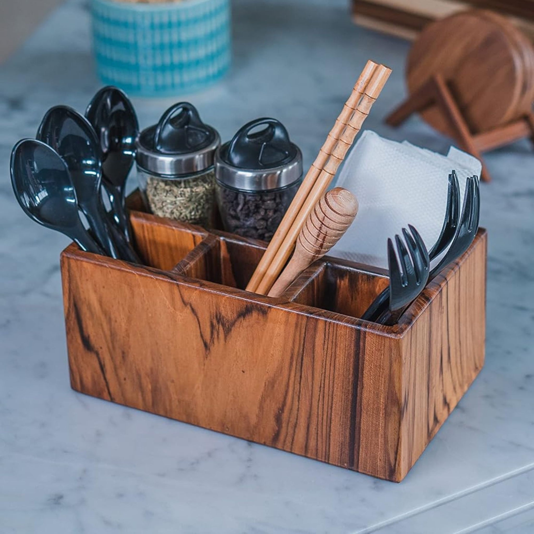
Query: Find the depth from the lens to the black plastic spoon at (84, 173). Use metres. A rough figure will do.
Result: About 0.91 metres
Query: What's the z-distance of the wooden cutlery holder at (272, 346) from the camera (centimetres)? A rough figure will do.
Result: About 83 centimetres
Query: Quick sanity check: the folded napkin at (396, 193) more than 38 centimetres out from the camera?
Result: Yes
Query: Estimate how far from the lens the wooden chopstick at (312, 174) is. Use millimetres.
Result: About 856 millimetres
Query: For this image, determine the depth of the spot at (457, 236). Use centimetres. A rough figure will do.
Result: About 82 centimetres
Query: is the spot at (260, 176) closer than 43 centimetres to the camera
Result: No
